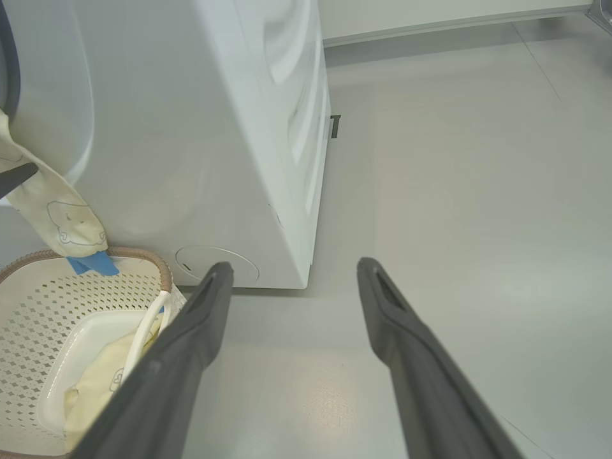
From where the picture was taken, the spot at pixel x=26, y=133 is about 10.7 inches away.
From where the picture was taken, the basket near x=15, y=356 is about 15.9 inches away.
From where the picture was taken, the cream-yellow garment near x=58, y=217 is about 12.5 inches away.
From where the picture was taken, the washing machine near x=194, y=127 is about 8.7 inches away.
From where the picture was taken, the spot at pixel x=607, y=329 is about 13.7 inches away.
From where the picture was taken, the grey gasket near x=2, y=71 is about 8.7 inches away.
